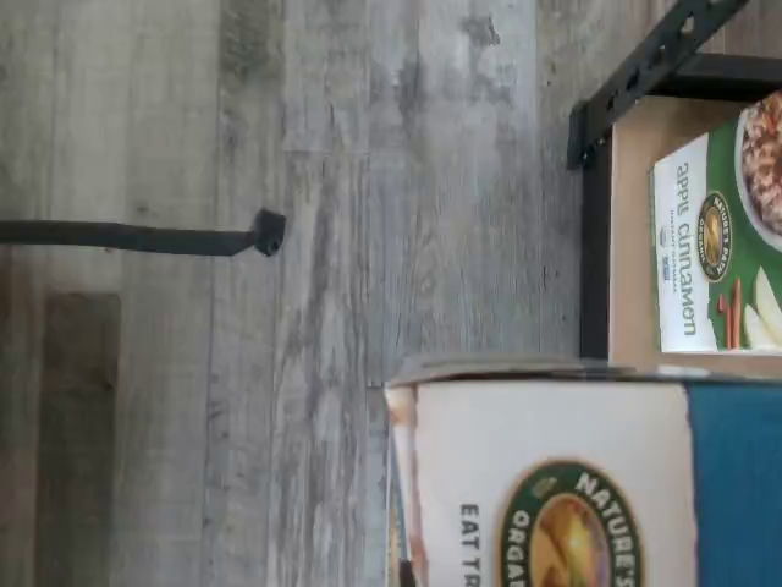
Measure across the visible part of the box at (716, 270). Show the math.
Physical size: about 12.2 cm
Opposite edges: (716, 129), (716, 351)
Apparent size = 351 - 129 = 222 px
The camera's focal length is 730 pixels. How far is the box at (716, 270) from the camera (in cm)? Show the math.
Distance from the camera = focal length * physical size / apparent size = 730 * 12.2 / 222 = 40.1 cm
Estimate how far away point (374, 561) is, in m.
0.545
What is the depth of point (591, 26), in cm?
59.0
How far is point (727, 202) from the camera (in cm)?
39.5
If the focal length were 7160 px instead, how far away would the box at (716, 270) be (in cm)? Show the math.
Distance from the camera = focal length * physical size / apparent size = 7160 * 12.2 / 222 = 393.5 cm
